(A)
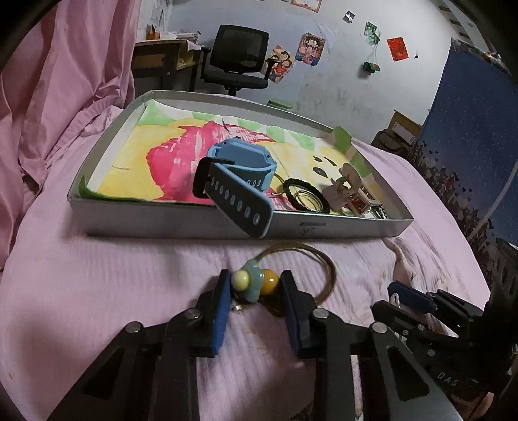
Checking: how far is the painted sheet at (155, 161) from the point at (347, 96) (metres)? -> 2.429 metres
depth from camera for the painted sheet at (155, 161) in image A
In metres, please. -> 0.165 metres
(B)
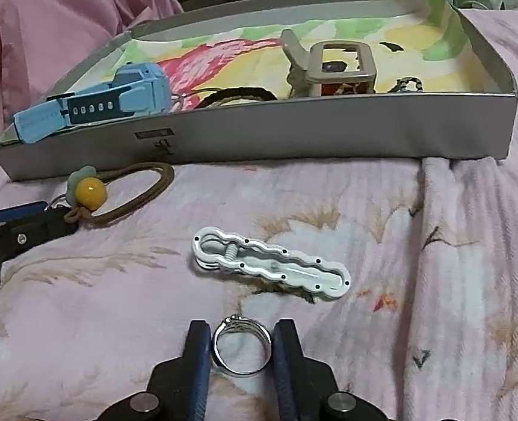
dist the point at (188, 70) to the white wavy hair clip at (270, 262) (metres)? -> 0.239 metres
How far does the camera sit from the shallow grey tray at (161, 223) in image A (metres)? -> 0.106 metres
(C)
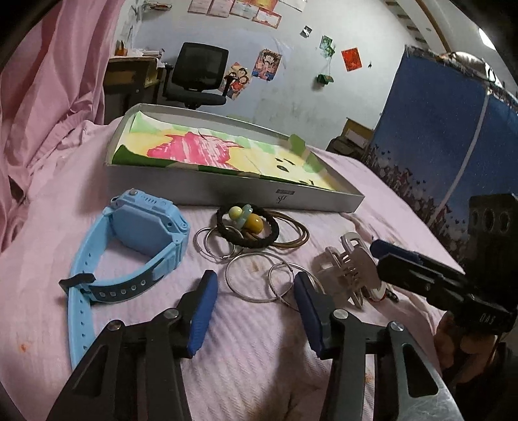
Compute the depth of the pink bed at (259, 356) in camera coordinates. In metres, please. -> 0.075 metres
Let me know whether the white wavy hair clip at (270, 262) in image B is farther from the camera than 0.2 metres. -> no
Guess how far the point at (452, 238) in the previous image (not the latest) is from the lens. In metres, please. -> 0.112 metres
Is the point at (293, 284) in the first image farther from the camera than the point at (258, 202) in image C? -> no
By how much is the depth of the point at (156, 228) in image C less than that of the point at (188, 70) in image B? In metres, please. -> 0.211 metres
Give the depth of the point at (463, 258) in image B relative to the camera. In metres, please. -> 0.107 metres
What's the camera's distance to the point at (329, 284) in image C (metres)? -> 0.136 metres
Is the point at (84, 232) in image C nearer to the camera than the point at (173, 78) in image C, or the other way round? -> the point at (84, 232) in image C
